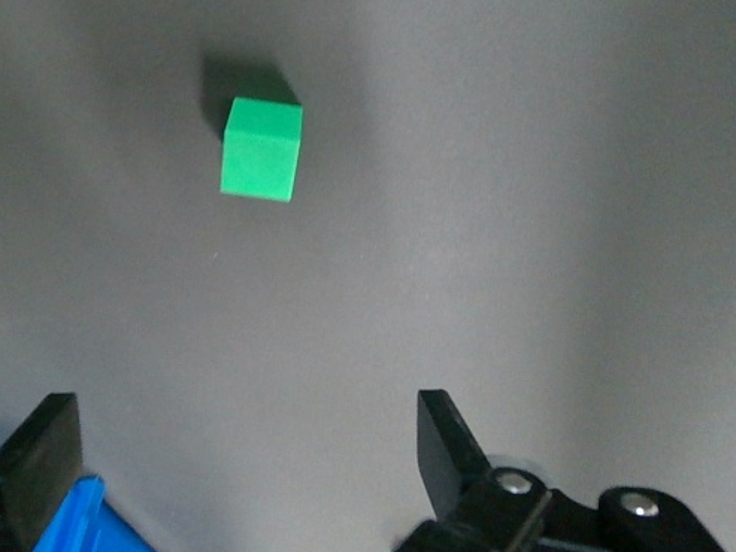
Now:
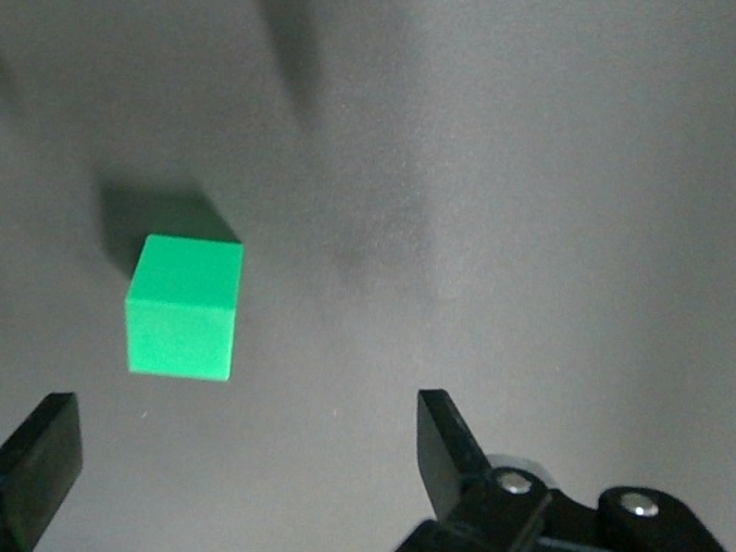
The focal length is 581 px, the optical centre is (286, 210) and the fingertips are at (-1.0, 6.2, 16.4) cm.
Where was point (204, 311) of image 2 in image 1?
[280, 142]
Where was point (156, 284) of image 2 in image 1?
[245, 122]
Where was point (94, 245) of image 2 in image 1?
[195, 105]
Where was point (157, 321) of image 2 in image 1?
[245, 149]
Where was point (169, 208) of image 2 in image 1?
[251, 76]
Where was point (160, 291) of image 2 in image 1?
[249, 126]
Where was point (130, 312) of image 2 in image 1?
[227, 143]
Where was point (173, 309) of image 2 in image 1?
[258, 140]
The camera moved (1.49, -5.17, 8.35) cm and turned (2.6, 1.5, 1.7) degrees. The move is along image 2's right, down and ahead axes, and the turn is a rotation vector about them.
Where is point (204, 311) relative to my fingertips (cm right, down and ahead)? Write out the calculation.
Match in image 1: (280, 142)
Lens distortion: small
Without the rotation = (280, 142) rotated by (-2.6, -1.5, -1.7) degrees = (263, 169)
Disparity in y = 169 - 311 = -142 px
Pixels from centre = 169 - 210 = -41 px
Depth = (focal length * move down - pixels from centre * move ahead) / disparity = (581 * (-5.17) - (-41) * 8.35) / (-142) = (-3003.77 - (-342.35)) / (-142) = -2661.42 / (-142) = 18.7 cm
Right of the camera = (x - centre x) * depth / focal length = (204 - 286) * 18.7 / 581 = -2.6 cm
Down from the camera = (y - centre y) * depth / focal length = (311 - 210) * 18.7 / 581 = 3.3 cm
From the fingertips = (right, down, depth) - fingertips = (-2.6, 3.3, 18.7) - (-1.0, 6.2, 16.4) = (-1.6, -2.9, 2.3) cm
Between the fingers? no
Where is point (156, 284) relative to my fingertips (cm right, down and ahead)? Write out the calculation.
Match in image 1: (245, 122)
Lens distortion: small
Without the rotation = (245, 122) rotated by (-2.6, -1.5, -1.7) degrees = (228, 150)
Disparity in y = 150 - 284 = -134 px
Pixels from centre = 150 - 210 = -60 px
Depth = (focal length * move down - pixels from centre * move ahead) / disparity = (581 * (-5.17) - (-60) * 8.35) / (-134) = (-3003.77 - (-501)) / (-134) = -2502.77 / (-134) = 18.7 cm
Right of the camera = (x - centre x) * depth / focal length = (156 - 286) * 18.7 / 581 = -4.2 cm
Down from the camera = (y - centre y) * depth / focal length = (284 - 210) * 18.7 / 581 = 2.4 cm
From the fingertips = (right, down, depth) - fingertips = (-4.2, 2.4, 18.7) - (-1.0, 6.2, 16.4) = (-3.2, -3.8, 2.3) cm
Between the fingers? no
